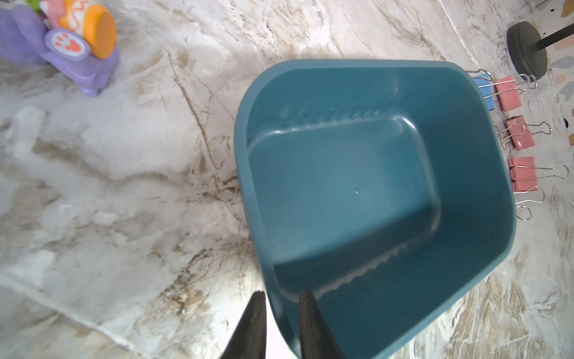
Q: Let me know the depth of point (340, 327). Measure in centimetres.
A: 13.1 centimetres
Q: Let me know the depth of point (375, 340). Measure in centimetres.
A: 11.8 centimetres
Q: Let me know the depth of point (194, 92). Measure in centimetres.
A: 15.4 centimetres
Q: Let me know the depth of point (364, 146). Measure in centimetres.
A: 20.8 centimetres
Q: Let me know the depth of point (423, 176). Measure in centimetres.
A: 23.6 centimetres
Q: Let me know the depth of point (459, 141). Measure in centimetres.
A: 20.7 centimetres
